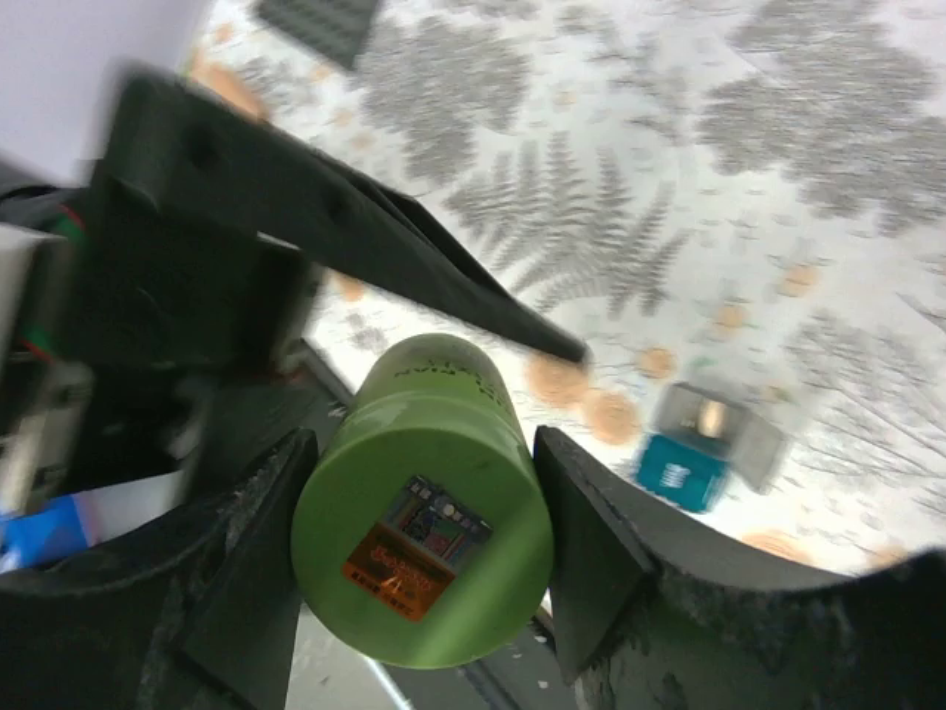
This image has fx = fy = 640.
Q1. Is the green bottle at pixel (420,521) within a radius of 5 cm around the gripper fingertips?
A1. Yes

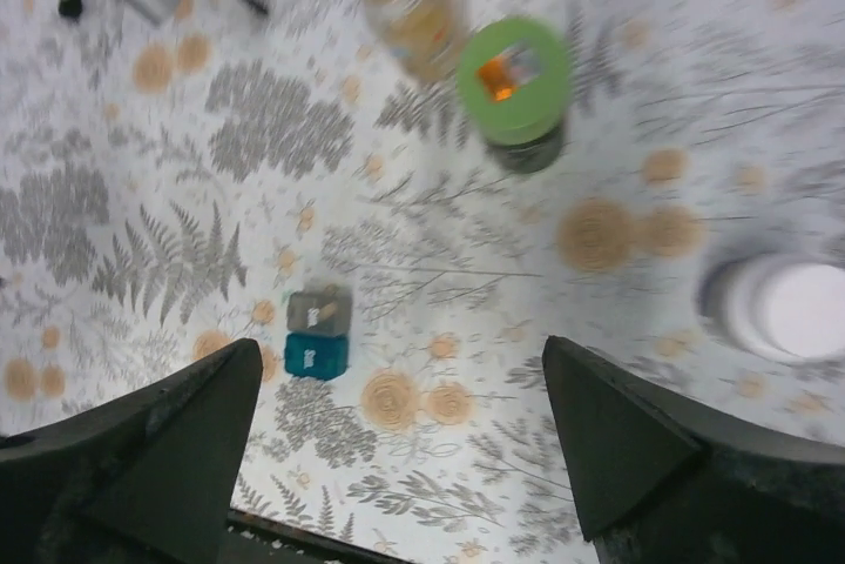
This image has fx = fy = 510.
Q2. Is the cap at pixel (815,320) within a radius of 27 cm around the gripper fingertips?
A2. Yes

